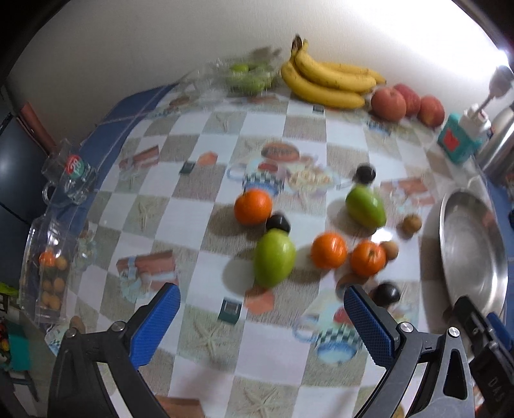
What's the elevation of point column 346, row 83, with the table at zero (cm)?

5.3 cm

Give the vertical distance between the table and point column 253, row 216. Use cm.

2.6 cm

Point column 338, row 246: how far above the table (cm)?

2.8 cm

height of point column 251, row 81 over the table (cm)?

3.5 cm

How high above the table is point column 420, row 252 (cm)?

0.0 cm

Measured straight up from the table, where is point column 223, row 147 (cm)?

0.0 cm

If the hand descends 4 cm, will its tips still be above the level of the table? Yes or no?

yes

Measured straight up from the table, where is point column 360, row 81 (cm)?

6.0 cm

